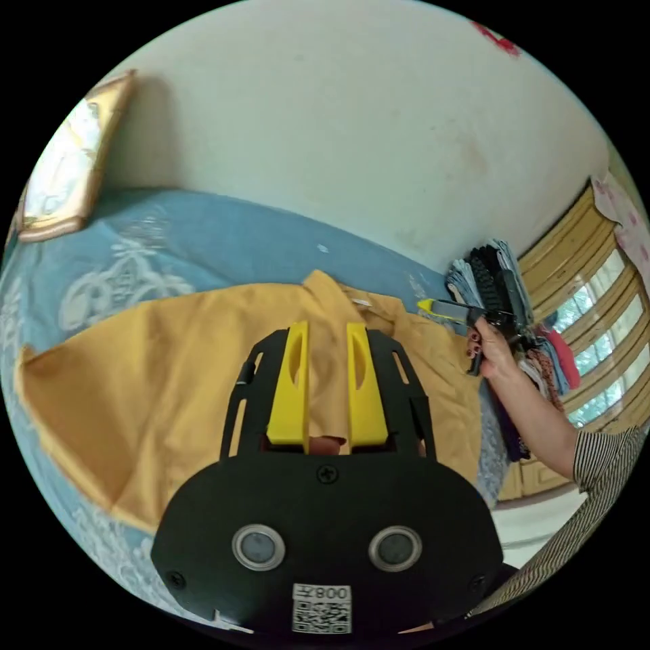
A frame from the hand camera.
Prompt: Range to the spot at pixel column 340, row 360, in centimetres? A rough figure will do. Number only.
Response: 31

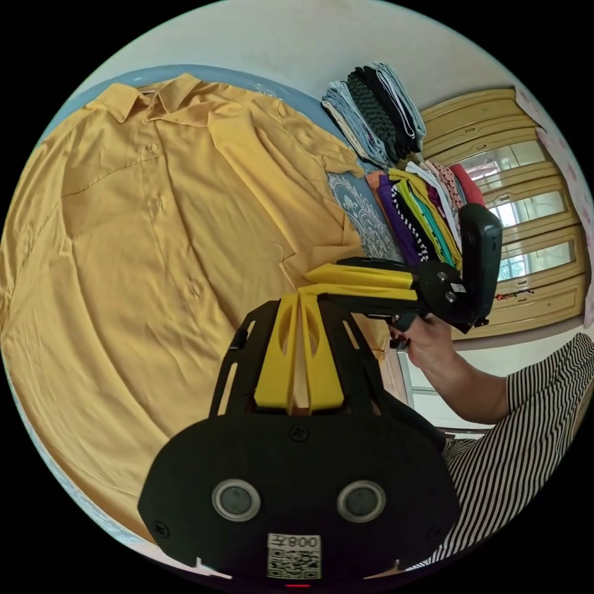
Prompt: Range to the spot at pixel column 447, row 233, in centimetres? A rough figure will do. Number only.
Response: 41

